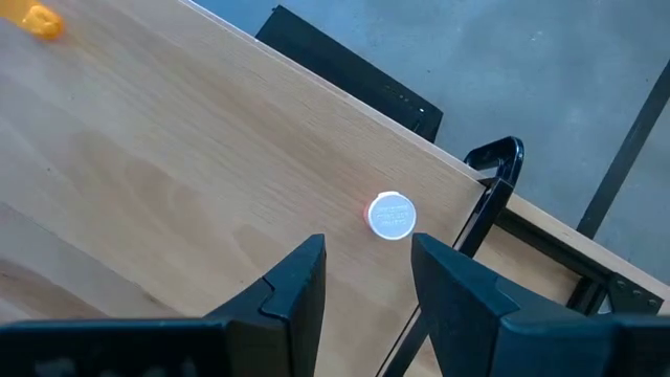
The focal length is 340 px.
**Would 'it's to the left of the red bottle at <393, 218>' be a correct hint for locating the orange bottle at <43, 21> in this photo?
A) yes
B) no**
A) yes

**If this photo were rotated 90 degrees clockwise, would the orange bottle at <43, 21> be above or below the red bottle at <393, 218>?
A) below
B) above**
B) above

